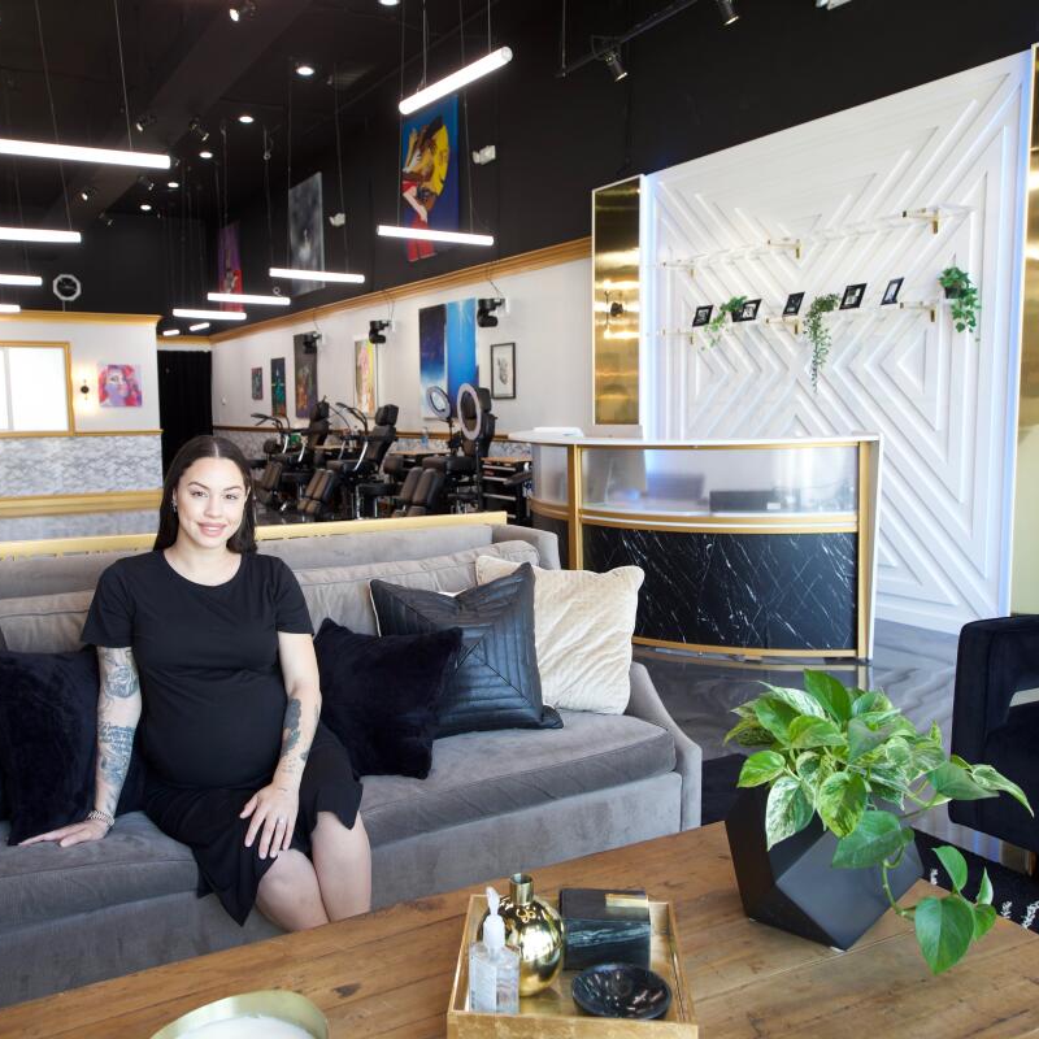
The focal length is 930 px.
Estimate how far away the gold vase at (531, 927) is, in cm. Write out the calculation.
Endpoints: (516, 873), (547, 989)
Actual span ~ 16.6 cm
Span in the image = sqrt((547 - 516)**2 + (989 - 873)**2) = 120 px
Distance from the camera = focal length * actual span / span in the image = 930 * 16.6 / 120 = 128.7 cm
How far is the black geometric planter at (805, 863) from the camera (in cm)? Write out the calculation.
Endpoints: (725, 818), (914, 885)
Actual span ~ 30.1 cm
Span in the image = sqrt((914 - 725)**2 + (885 - 818)**2) = 201 px
Distance from the camera = focal length * actual span / span in the image = 930 * 30.1 / 201 = 139.3 cm
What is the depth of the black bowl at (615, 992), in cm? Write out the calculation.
Endpoints: (570, 988), (671, 994)
Actual span ~ 13.5 cm
Span in the image = sqrt((671 - 570)**2 + (994 - 988)**2) = 101 px
Distance from the camera = focal length * actual span / span in the image = 930 * 13.5 / 101 = 124.3 cm
